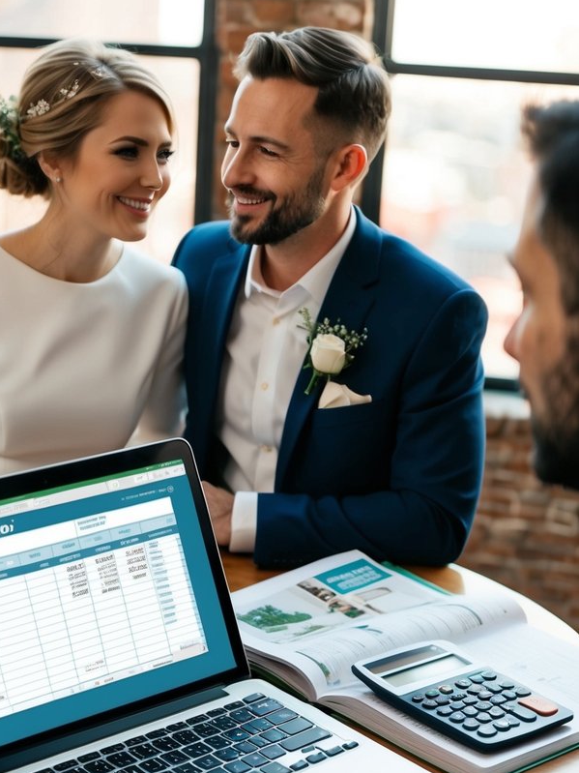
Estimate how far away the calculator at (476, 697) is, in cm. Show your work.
Edge pixels: (352, 666), (572, 719)
True span ≈ 28.0 cm
Apparent span = √((572 - 352)² + (719 - 666)²) = 226 px
Focal length ≈ 1160 px
Distance = focal length × true span / apparent span = 1160 × 28.0 / 226 = 143.7 cm
